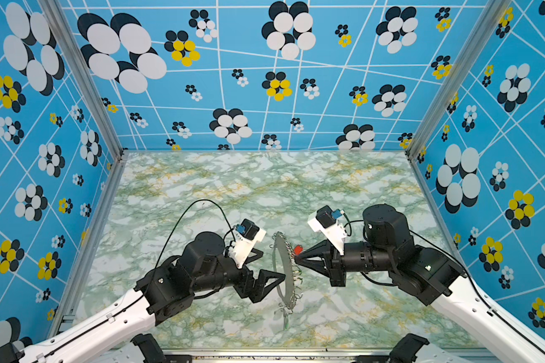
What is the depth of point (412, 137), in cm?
120.4
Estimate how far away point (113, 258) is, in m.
0.944
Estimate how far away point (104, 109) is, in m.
1.104
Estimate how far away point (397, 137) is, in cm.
120.2
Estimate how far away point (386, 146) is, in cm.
124.1
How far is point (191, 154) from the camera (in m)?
1.218
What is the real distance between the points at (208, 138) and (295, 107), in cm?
35.6
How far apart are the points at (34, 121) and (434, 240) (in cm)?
120.8
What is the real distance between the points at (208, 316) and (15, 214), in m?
0.540
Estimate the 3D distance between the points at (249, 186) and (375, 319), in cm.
56.7
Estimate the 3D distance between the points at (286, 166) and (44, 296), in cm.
86.3
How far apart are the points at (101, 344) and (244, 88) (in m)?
0.843
